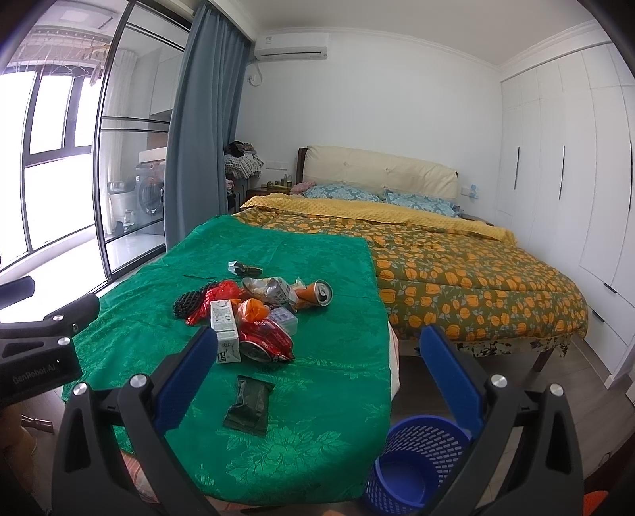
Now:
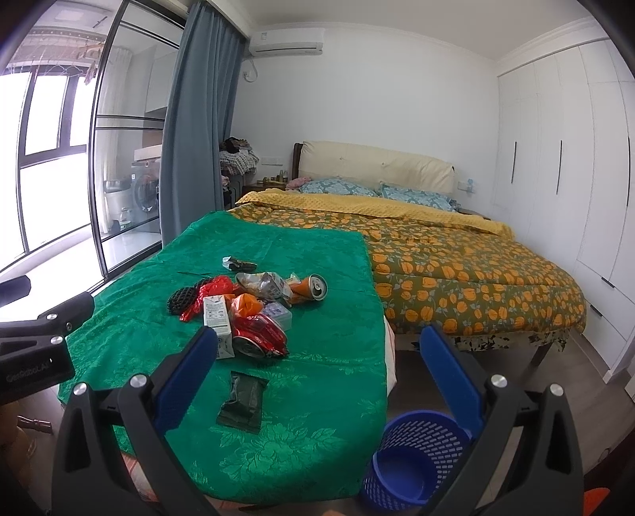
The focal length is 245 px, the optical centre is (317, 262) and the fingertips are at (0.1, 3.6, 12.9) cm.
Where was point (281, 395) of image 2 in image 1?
[287, 399]
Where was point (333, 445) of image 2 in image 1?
[339, 448]
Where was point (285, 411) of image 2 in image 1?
[291, 415]
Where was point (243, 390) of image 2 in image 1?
[250, 394]
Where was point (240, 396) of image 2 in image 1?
[247, 400]
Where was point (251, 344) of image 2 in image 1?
[258, 349]
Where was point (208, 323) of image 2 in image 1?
[215, 327]
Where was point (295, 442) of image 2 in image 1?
[301, 445]
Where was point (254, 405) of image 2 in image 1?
[261, 408]
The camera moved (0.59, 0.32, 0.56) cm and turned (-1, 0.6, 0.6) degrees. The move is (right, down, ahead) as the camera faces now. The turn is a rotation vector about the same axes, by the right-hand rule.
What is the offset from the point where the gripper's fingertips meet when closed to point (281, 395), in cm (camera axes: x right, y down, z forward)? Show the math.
In image 1: (287, 399)
Lens distortion: too large to triangulate
Depth: about 28.5 cm
Right of the camera: about -4.8 cm
Down from the camera: about 17.5 cm
From the fingertips = (right, down, depth) - fingertips = (-4.8, 17.5, 28.5) - (0.1, 3.6, 12.9) = (-4.9, 13.9, 15.6) cm
Would closing now pinch that exact spot? no
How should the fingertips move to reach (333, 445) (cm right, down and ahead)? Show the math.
In image 1: (339, 448)
Lens distortion: too large to triangulate
Depth: about 22.3 cm
Right of the camera: about 1.9 cm
Down from the camera: about 21.1 cm
From the fingertips = (right, down, depth) - fingertips = (1.9, 21.1, 22.3) - (0.1, 3.6, 12.9) = (1.8, 17.5, 9.4) cm
Would closing now pinch that exact spot? no
